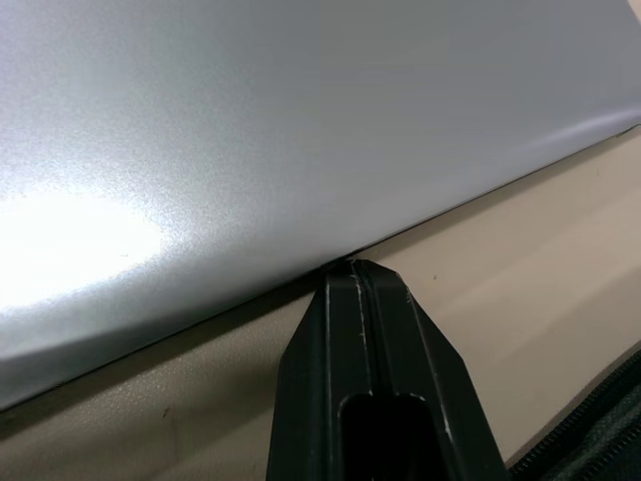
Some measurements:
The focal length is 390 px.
Not the pixel distance, the real one: how far is the surface at (x=283, y=167) from the surface at (x=231, y=170) in millimeters?
=> 11mm.
Okay, the surface at (x=540, y=196) versus the surface at (x=283, y=167): which one's closer to the camera?
=> The surface at (x=283, y=167).
camera to the surface at (x=70, y=120) distance pls
Give it in millimeters.
=> 72mm.
how far away is the surface at (x=497, y=313) from the surface at (x=266, y=305)
Give it in millimeters.
=> 69mm.
Is the surface at (x=231, y=170) in excess of 110mm from the lens? Write 1 for yes and 0 for no.
=> 0
